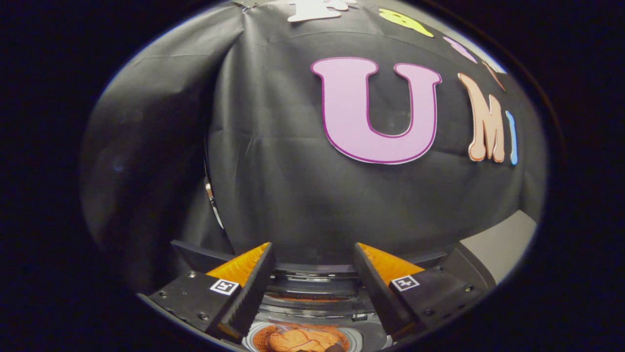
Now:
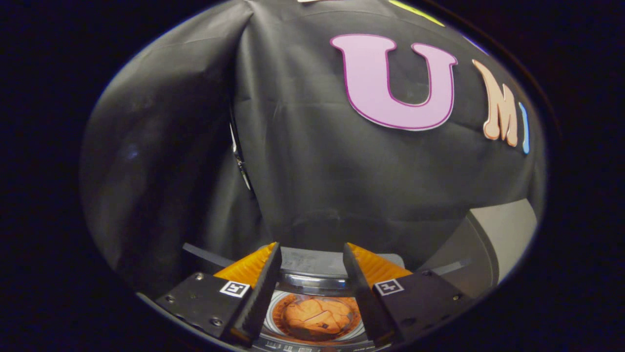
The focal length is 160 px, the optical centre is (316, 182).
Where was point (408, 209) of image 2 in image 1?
[392, 246]
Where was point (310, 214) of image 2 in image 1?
[285, 254]
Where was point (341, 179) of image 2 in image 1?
[317, 218]
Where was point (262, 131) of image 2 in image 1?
[234, 166]
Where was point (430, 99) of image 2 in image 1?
[412, 127]
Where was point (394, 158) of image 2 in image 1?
[374, 194]
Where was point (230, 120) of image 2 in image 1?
[204, 149]
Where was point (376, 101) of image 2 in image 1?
[354, 135]
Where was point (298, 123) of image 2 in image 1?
[272, 159]
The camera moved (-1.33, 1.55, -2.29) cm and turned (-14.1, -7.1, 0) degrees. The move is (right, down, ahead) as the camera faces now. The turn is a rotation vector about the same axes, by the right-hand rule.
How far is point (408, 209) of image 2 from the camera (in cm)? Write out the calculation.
Same point in image 1: (392, 246)
Lens distortion: too large to triangulate
Depth by eye ≈ 41.7 cm
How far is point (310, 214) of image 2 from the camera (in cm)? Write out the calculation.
Same point in image 1: (285, 254)
Lens distortion: too large to triangulate
Depth by eye ≈ 47.0 cm
